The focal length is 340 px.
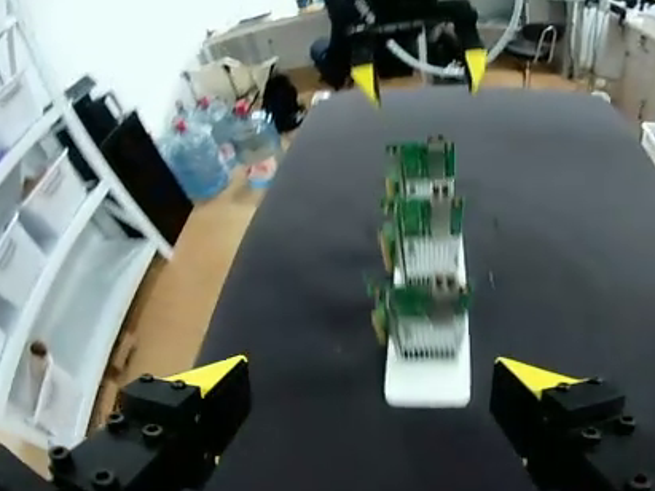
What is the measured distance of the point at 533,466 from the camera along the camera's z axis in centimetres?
6.3

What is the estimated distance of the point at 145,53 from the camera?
1.788 meters

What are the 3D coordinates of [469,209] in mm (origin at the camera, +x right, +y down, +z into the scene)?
(186, -47, 413)

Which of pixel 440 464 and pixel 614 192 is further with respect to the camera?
pixel 614 192

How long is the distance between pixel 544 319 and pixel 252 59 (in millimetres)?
3447

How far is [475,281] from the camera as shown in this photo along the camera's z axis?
345 millimetres

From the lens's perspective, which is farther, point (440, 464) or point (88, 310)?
point (88, 310)

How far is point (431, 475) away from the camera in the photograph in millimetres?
233

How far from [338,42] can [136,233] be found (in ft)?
5.100

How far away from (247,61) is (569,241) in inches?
131.88

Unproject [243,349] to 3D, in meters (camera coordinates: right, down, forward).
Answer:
(-0.099, 0.119, 0.365)

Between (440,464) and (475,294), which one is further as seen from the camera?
(475,294)

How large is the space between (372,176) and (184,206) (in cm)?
159.0

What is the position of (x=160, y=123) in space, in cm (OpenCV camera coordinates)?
(-120.5, -84.0, 205.1)

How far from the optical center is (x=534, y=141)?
469 mm

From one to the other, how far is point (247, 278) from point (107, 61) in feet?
6.693

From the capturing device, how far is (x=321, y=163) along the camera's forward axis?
21.95 inches

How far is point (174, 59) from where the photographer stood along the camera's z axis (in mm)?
2054

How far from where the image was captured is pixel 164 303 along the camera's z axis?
1454 mm

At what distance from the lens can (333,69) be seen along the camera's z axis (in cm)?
189.6

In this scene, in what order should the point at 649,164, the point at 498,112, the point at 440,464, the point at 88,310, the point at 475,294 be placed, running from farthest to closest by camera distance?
the point at 88,310 → the point at 498,112 → the point at 649,164 → the point at 475,294 → the point at 440,464

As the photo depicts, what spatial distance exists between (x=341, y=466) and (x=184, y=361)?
117.0cm

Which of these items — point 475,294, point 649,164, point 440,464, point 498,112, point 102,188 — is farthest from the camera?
point 102,188
